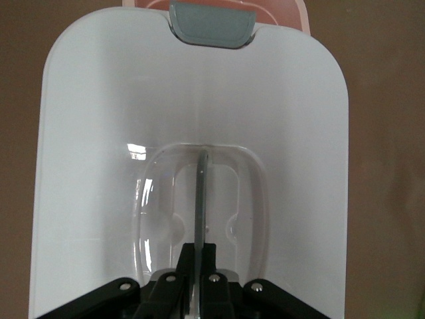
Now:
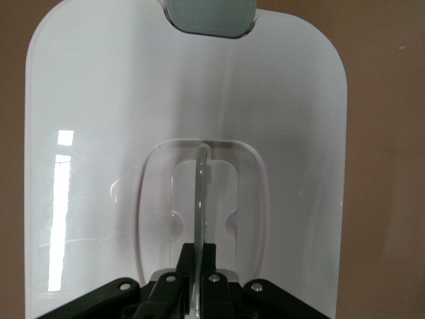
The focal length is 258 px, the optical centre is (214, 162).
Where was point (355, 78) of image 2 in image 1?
[318, 32]
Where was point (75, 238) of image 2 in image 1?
moved
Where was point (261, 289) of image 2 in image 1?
on the gripper
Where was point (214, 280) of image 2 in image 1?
on the gripper
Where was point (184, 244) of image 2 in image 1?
on the gripper
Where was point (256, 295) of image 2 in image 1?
on the gripper
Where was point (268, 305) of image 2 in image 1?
on the gripper
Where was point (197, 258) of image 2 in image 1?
on the gripper
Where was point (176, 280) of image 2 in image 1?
on the gripper
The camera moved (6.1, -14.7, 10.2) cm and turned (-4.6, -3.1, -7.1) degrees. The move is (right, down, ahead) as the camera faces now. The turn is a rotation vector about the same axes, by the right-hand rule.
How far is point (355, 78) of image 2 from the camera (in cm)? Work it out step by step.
In image 1: (318, 32)
Lens distortion: small
With the camera's turn undone = (318, 32) rotated by (4.6, 3.1, 7.1) degrees = (358, 17)
Parallax in y = 17 - 78 = -61 px
Pixels from centre = 17 - 162 = -145 px
Depth = (focal length * move down - pixels from centre * move ahead) / parallax = (258 * (-14.7) - (-145) * 10.2) / (-61) = (-3792.6 - (-1479)) / (-61) = -2313.6 / (-61) = 37.9 cm
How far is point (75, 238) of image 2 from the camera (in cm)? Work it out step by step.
In image 1: it moved, so can't triangulate
Depth by eye: about 17.6 cm
